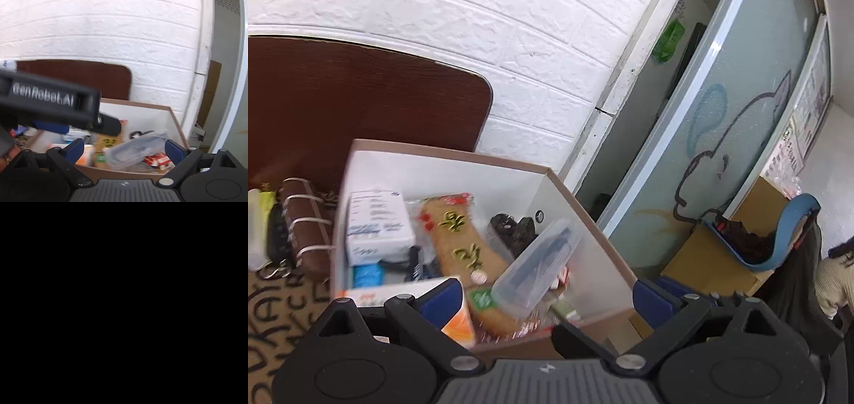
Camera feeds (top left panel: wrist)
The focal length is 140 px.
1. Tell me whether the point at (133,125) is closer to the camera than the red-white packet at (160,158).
No.
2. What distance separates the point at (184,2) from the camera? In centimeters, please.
35.1 cm.
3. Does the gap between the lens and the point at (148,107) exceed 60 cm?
No.
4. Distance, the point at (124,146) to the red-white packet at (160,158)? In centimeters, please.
9.5 cm.
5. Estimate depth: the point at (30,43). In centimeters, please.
44.9 cm.
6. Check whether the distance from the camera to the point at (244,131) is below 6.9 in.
No.
